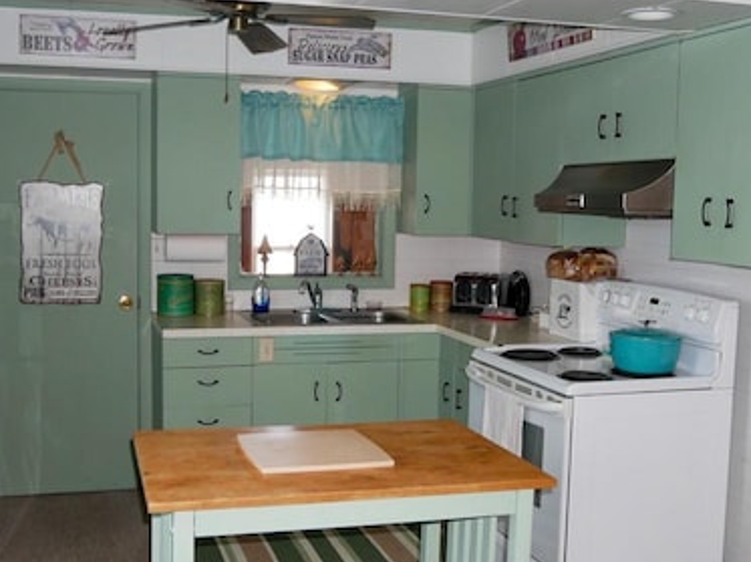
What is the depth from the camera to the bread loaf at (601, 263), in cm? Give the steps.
Edge pixels: (579, 263), (618, 263)
True size across the line of sight ≈ 18.2 cm
Size in pixels = 618 - 579 = 39 px
Focal length ≈ 930 px
Distance from the camera = focal length × true size / size in pixels = 930 × 18.2 / 39 = 434.0 cm
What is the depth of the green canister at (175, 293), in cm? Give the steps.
Edge pixels: (175, 273), (175, 317)
True size across the line of sight ≈ 23.9 cm
Size in pixels = 317 - 273 = 44 px
Distance from the camera = focal length × true size / size in pixels = 930 × 23.9 / 44 = 505.2 cm
